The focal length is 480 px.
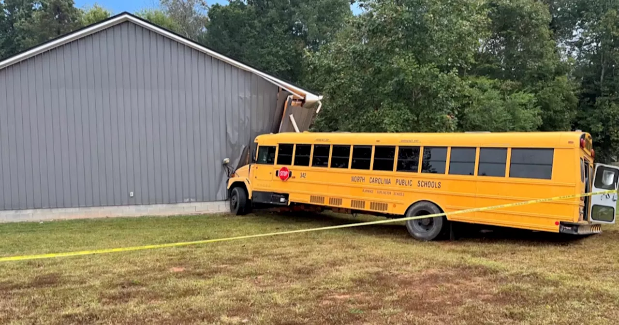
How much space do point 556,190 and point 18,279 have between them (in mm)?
8819

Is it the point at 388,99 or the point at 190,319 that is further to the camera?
the point at 388,99

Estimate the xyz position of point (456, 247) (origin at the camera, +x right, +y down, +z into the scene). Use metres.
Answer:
(2.79, 1.62, 9.15)

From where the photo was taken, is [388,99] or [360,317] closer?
[360,317]

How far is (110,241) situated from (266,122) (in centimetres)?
738

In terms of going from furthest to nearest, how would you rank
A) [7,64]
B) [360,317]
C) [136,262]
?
[7,64], [136,262], [360,317]

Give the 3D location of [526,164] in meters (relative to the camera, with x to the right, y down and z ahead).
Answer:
(4.08, 0.03, 9.06)

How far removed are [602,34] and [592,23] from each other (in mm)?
1449

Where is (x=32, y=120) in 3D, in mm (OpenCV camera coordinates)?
(-7768, -1185, 13508)

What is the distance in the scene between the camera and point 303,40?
43531mm

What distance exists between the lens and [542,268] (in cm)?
722

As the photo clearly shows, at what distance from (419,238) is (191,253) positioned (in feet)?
15.2

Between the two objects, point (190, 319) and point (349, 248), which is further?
point (349, 248)

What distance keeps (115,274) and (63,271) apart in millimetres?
909

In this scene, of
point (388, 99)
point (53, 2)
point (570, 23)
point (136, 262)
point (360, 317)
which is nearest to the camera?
point (360, 317)

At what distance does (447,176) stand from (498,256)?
7.11ft

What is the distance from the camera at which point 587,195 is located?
8.74m

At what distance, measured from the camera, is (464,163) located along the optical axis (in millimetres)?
9773

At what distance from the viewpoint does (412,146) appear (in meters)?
10.5

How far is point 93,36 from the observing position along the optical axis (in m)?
14.0

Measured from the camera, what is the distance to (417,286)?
20.7 feet

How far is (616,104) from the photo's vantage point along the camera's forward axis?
3241 centimetres

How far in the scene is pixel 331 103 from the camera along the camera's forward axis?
19359 mm
